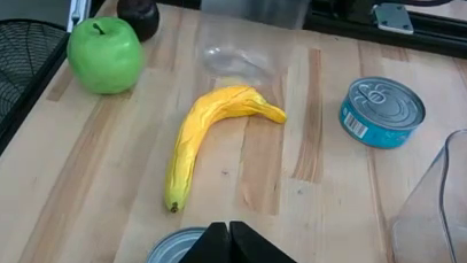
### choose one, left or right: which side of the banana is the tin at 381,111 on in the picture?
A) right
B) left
A)

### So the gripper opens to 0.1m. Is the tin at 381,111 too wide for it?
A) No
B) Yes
A)

